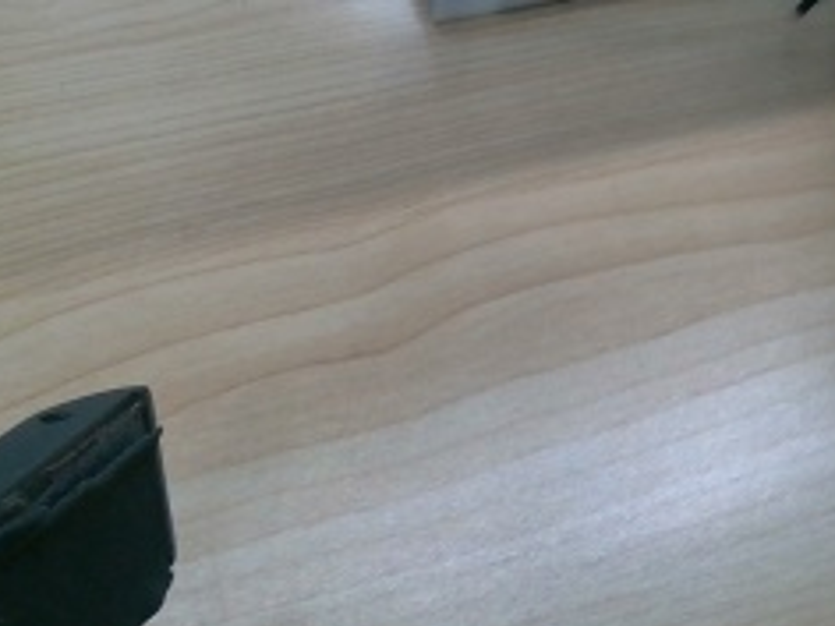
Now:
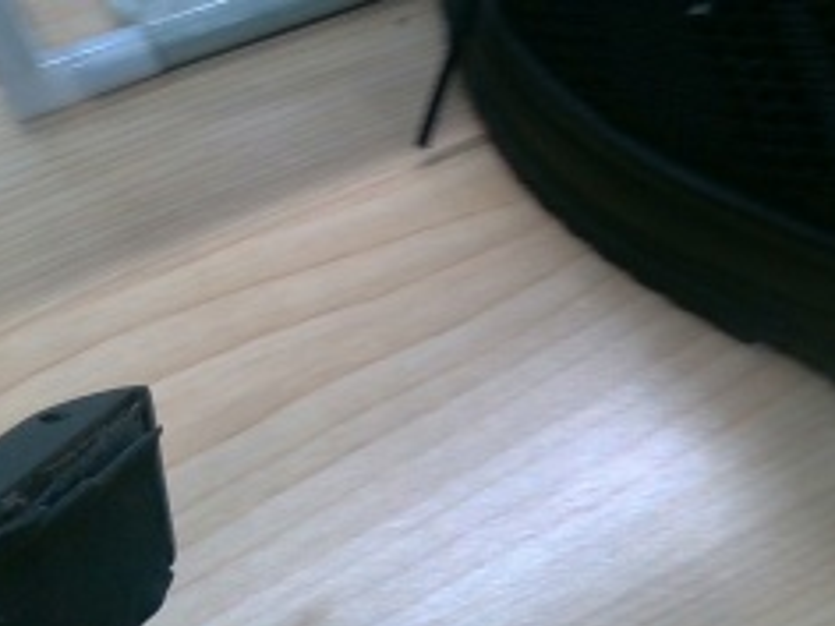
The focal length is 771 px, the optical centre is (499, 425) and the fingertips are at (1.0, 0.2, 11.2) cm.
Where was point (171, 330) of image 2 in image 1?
[592, 233]
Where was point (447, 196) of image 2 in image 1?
out of view
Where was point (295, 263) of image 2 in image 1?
[702, 195]
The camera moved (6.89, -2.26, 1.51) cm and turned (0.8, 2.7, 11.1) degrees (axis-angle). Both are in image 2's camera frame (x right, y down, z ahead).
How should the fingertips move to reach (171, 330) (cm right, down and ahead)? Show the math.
Match in image 1: (592, 233)
Lens distortion: small
With the camera's turn undone = (592, 233) rotated by (-0.8, -2.7, -11.1) degrees = (518, 234)
Shift in x = 518 − 171 = 347 px
Pixels from centre = 518 − 499 = 19 px
Depth = (focal length × move right − pixels from centre × move ahead) / shift = (771 × 6.89 − 19 × 1.51) / 347 = (5312.19 − 28.69) / 347 = 5283.5 / 347 = 15.2 cm
Right of the camera = (x − centre x) × depth / focal length = (171 − 499) × 15.2 / 771 = -6.5 cm
Down from the camera = (y − centre y) × depth / focal length = (330 − 425) × 15.2 / 771 = -1.9 cm
Offset = (right, down, depth) − fingertips = (-6.5, -1.9, 15.2) − (1.0, 0.2, 11.2) = (-7.5, -2.1, 4.0) cm
Between the fingers? no
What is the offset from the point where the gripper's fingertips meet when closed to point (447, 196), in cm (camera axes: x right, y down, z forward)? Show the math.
Match in image 1: out of view, so can't triangulate
Depth ≈ 16.8 cm
Right of the camera = (x − centre x) × depth / focal length = (447 − 499) × 16.8 / 771 = -1.1 cm
Down from the camera = (y − centre y) × depth / focal length = (196 − 425) × 16.8 / 771 = -5.0 cm
Offset = (right, down, depth) − fingertips = (-1.1, -5.0, 16.8) − (1.0, 0.2, 11.2) = (-2.1, -5.2, 5.6) cm
Between the fingers? no
